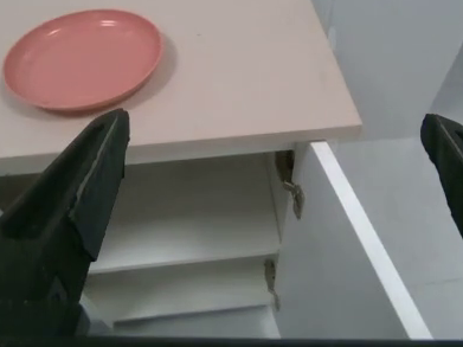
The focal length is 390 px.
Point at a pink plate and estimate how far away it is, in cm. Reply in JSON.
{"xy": [81, 62], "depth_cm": 45.3}
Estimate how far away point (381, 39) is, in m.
1.120
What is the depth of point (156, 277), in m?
0.937
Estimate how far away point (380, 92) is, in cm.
130.4
